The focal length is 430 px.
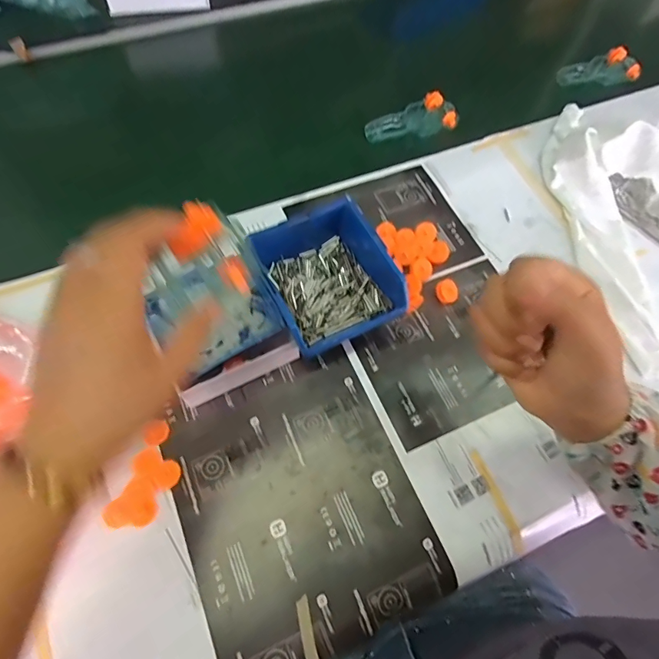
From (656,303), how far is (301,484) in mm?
400

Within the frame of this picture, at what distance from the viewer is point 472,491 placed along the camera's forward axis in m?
0.356

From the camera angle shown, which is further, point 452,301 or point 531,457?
point 452,301

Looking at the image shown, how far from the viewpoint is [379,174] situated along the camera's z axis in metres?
0.509

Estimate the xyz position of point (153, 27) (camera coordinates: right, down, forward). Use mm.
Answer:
(-276, -474, 668)

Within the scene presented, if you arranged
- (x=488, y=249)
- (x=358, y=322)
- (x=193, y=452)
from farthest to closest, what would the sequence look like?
(x=488, y=249) > (x=358, y=322) > (x=193, y=452)

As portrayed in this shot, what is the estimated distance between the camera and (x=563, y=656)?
209mm

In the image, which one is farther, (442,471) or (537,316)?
(442,471)

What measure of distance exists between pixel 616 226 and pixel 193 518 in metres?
0.527

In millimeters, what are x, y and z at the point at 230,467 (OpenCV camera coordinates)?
(-82, 115, 356)

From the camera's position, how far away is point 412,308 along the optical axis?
1.402 ft

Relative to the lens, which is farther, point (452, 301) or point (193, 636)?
point (452, 301)

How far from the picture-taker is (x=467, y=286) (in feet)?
1.488

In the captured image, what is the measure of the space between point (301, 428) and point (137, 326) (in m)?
0.191

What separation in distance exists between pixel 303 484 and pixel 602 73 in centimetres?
71.8

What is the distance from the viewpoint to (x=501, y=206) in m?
0.494

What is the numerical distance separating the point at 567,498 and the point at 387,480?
0.154 meters

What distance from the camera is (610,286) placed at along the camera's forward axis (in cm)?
43.1

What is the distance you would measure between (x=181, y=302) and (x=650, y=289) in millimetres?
466

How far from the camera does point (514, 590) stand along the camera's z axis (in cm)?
44.1

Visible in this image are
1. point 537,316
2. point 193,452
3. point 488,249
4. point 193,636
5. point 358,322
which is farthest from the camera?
point 488,249

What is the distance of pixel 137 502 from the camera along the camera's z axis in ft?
1.094

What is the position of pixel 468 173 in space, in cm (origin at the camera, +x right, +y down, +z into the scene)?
(16.7, -18.8, 51.2)
